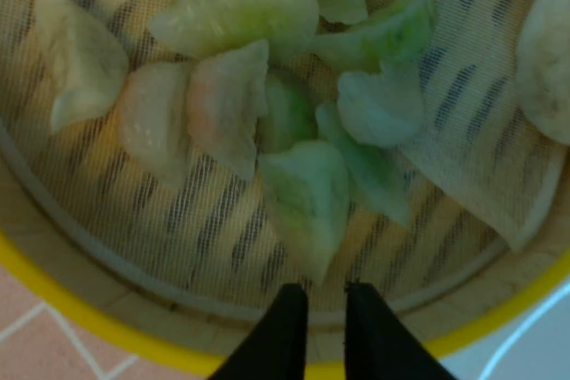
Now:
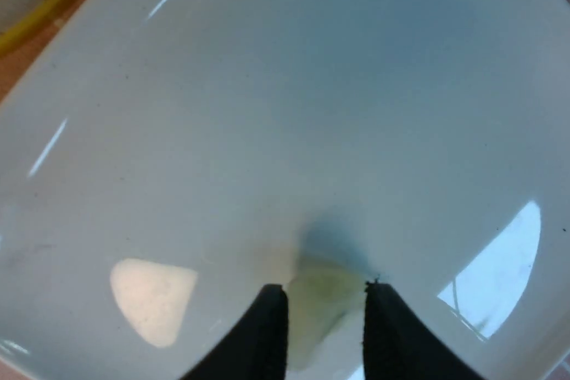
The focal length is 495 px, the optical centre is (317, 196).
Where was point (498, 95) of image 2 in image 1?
out of view
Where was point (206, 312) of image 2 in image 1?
out of view
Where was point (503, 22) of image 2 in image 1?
out of view
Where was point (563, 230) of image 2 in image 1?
out of view
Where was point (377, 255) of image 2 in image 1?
out of view
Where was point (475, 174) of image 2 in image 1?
out of view
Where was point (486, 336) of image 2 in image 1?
out of view
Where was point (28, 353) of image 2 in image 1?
out of view
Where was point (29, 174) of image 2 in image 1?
out of view
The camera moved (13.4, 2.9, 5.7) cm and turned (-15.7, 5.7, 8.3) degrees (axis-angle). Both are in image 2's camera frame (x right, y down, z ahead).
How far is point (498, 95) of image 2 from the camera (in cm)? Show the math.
Same point in image 1: out of view, so can't triangulate
Depth by eye ≈ 21.1 cm
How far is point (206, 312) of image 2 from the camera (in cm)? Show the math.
Same point in image 1: out of view, so can't triangulate
Depth by eye ≈ 20.2 cm
